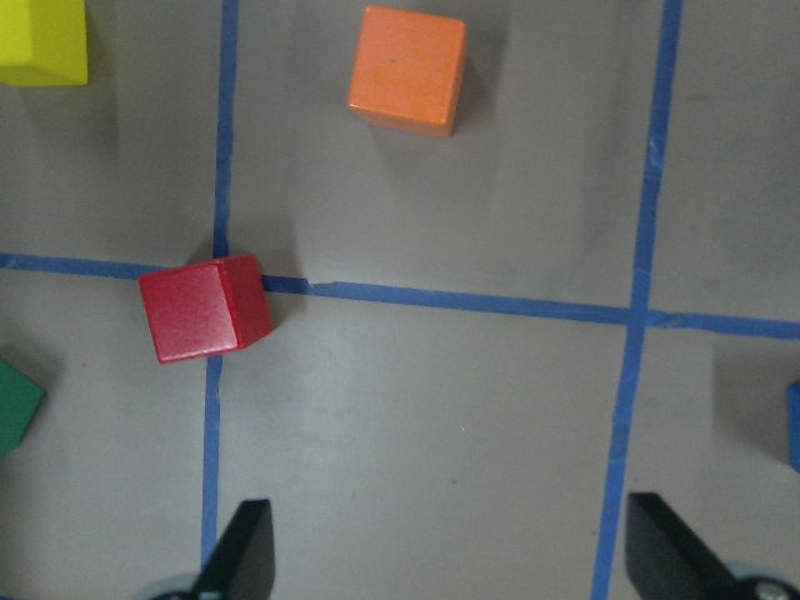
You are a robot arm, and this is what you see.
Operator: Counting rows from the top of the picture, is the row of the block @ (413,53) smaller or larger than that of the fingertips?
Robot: smaller
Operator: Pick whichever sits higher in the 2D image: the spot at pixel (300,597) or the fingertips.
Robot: the fingertips
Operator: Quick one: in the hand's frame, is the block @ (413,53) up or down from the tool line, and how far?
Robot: 16.1 cm up
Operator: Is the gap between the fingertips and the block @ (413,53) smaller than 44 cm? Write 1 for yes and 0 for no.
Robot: 1
